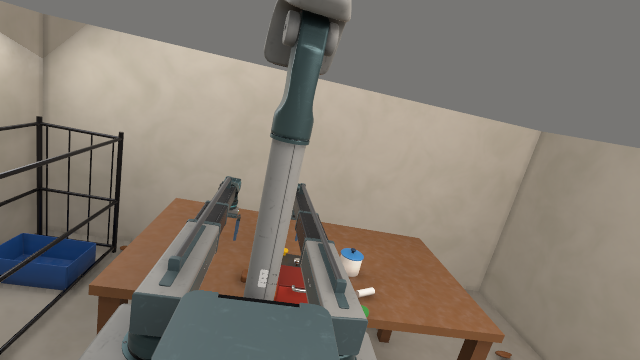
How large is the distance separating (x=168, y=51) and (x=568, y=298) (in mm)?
3539

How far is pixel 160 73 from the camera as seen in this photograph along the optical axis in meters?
2.48

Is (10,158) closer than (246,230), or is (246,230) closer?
(246,230)

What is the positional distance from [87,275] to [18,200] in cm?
79.7

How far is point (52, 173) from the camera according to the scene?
2.61 meters

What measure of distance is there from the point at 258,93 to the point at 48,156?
5.742 feet

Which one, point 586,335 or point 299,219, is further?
point 586,335

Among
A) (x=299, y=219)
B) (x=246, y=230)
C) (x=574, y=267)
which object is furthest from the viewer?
(x=574, y=267)

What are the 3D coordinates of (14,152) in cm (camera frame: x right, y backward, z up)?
(-216.6, -227.7, 19.5)

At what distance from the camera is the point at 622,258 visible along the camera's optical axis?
2094mm

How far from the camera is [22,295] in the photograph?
2.00 metres

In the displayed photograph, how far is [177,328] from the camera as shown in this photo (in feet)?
1.30

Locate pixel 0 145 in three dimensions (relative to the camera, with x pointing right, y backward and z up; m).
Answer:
(-2.139, -2.151, 0.231)

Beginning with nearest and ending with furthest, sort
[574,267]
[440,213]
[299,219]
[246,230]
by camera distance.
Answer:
[299,219], [246,230], [574,267], [440,213]

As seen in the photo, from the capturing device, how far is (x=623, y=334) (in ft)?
6.60

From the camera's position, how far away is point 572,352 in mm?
2297

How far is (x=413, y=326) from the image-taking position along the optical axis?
4.185 feet

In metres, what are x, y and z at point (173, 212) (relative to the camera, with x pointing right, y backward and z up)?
(-0.799, -1.753, -0.177)

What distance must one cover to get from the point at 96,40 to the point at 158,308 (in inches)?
102.34

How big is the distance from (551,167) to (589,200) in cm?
45.6

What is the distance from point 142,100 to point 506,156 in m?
3.17

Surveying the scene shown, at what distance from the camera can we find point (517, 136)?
9.579 feet
